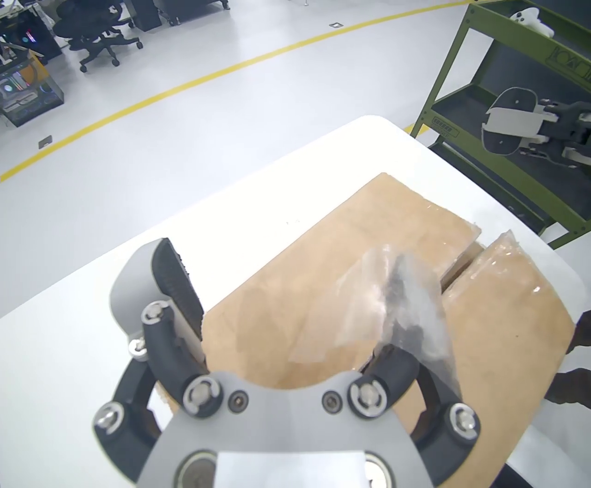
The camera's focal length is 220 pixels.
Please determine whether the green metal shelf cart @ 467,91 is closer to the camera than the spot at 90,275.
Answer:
No
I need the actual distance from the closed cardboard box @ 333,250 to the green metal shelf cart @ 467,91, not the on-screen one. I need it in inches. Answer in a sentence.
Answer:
Going straight from the closed cardboard box @ 333,250 to the green metal shelf cart @ 467,91 covers 47.5 in.
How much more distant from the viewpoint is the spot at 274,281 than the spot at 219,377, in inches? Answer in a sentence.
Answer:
The additional distance from the camera to the spot at 274,281, beyond the spot at 219,377, is 5.7 in.
